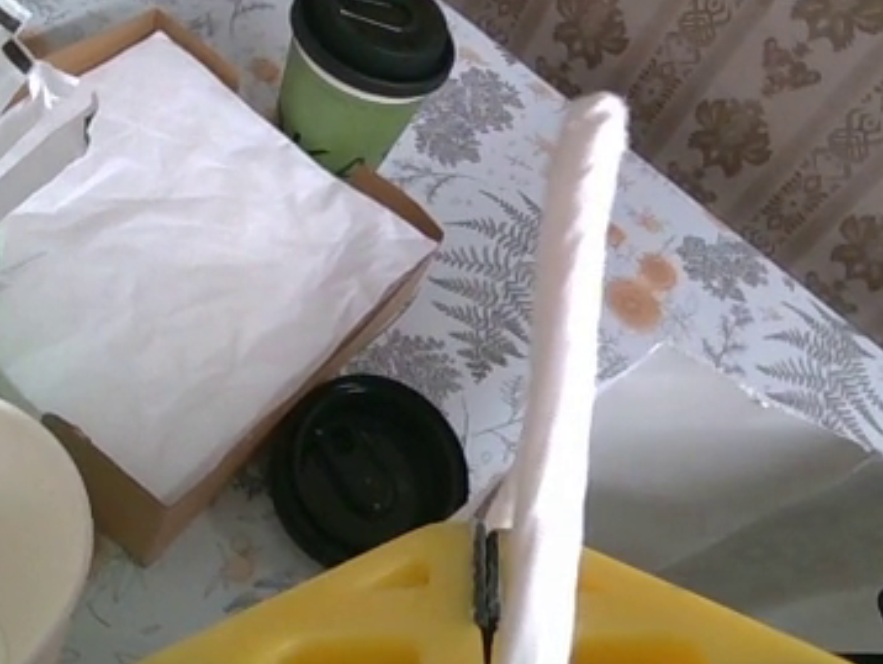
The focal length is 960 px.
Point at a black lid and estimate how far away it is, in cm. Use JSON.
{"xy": [368, 467], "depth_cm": 44.4}
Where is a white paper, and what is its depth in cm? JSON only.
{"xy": [208, 265], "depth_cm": 45.3}
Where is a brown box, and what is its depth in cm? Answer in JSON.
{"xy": [144, 524], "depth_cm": 37.0}
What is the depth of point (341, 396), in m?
0.443
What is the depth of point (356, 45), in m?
0.477
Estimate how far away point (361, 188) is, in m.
0.517
